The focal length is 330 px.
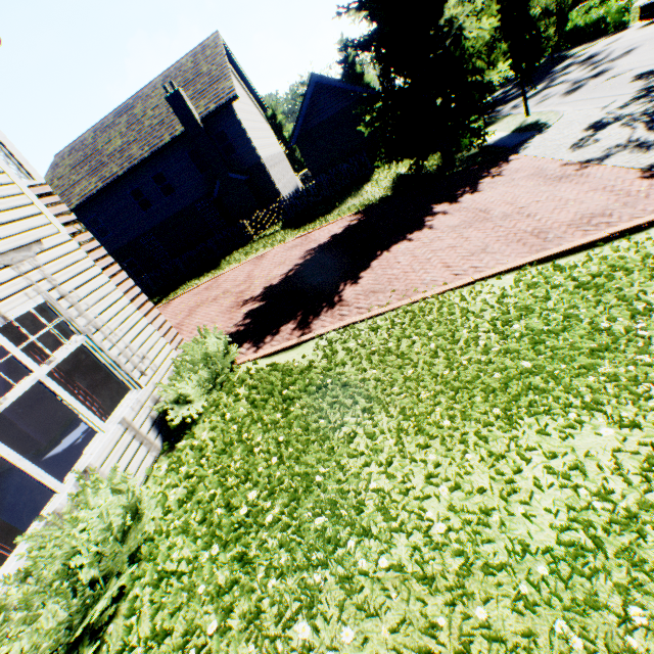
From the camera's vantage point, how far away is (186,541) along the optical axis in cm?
341

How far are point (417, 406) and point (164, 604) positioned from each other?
3388 mm

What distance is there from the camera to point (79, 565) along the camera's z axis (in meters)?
3.12

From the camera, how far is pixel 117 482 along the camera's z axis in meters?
4.00

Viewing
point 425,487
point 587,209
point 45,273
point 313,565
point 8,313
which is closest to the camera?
point 313,565

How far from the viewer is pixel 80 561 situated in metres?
3.17

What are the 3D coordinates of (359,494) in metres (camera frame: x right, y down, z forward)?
(0.35, 1.82, 3.56)

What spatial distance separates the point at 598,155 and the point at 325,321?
9.70 meters

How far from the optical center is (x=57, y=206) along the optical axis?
6.15 m

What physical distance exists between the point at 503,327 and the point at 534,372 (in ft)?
3.73

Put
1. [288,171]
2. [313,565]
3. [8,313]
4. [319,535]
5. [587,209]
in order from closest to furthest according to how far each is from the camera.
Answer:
[313,565] < [319,535] < [8,313] < [587,209] < [288,171]

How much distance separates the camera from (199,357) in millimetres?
6461

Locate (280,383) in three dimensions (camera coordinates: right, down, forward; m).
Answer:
(-0.77, 0.94, 5.40)

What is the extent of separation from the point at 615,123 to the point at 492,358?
11907 mm

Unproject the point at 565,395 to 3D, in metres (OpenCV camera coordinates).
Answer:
(2.70, 0.78, 3.70)

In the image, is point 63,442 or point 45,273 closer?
point 45,273

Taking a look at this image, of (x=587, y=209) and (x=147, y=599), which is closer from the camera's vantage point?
(x=147, y=599)

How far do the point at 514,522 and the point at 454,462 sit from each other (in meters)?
0.79

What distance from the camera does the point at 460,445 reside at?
3.75 m

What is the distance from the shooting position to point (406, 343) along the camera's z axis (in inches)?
223

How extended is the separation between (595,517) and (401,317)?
4.14m

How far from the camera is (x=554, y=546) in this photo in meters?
2.68

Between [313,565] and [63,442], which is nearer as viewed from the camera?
[313,565]
